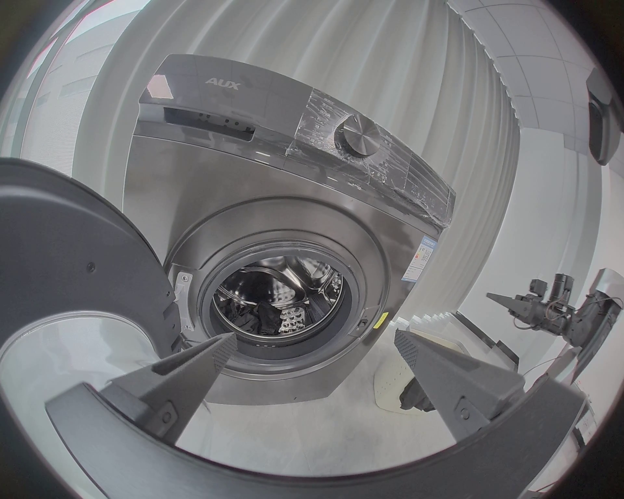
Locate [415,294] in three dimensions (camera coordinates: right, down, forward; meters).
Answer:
(0.815, 0.353, 1.173)

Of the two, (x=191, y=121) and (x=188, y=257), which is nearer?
(x=191, y=121)

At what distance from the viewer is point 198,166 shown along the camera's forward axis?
0.167m

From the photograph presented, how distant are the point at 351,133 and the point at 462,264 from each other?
1812mm

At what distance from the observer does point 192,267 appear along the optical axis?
0.727ft

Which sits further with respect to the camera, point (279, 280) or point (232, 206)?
point (279, 280)

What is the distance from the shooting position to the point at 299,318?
0.617m

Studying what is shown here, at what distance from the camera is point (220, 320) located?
33.4cm

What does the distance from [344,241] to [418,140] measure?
0.790 meters

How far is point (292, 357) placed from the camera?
370mm

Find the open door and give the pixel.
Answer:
[65, 261]

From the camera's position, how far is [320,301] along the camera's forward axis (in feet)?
2.030

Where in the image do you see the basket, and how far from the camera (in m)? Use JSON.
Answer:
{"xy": [390, 383], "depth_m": 0.548}

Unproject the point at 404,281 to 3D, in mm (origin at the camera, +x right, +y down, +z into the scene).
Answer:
(213, 74, 351)

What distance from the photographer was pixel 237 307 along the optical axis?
0.494m

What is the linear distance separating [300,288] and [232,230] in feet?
1.578

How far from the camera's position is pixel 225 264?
0.231 meters

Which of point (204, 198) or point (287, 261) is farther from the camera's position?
point (287, 261)

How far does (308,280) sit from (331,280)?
0.309ft
